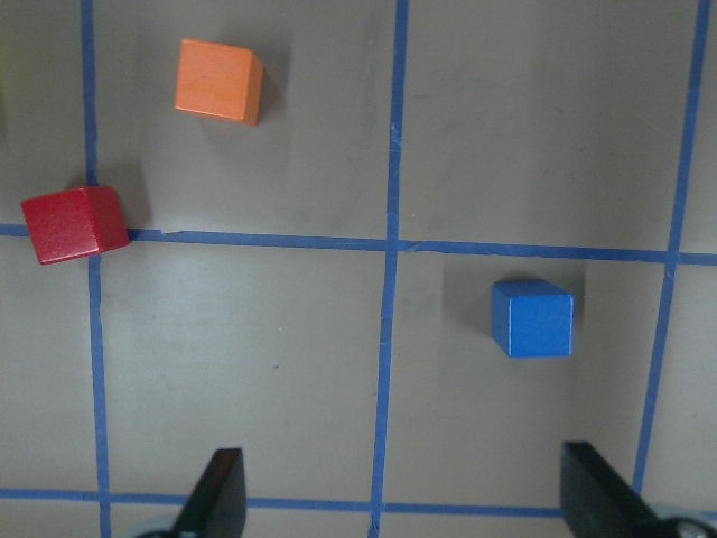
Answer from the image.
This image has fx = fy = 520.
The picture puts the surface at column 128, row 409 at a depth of 0.451 metres.
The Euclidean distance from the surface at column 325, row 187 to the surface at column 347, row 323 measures 0.115 metres.
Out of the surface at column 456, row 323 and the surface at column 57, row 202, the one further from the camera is the surface at column 456, row 323.
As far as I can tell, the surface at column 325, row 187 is 0.421 metres from the camera.
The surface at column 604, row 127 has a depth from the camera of 0.417 metres.
